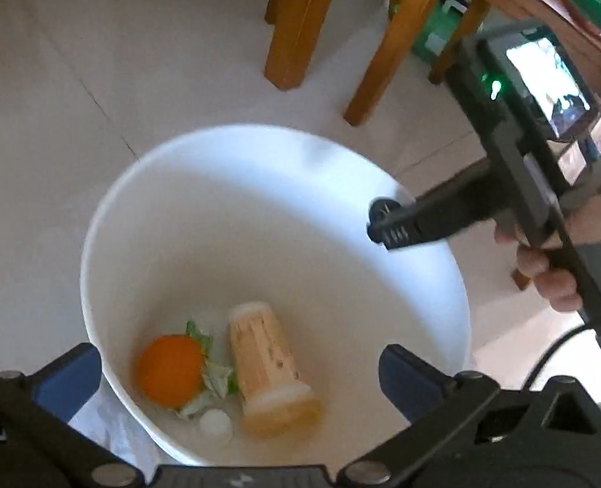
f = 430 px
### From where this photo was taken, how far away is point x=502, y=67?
13.4 centimeters

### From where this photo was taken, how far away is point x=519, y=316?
77.8 centimeters

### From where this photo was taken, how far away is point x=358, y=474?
6.3 centimeters

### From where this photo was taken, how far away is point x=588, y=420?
7.2 centimeters

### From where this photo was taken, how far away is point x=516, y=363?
71.3 centimeters

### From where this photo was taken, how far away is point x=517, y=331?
75.7 centimeters

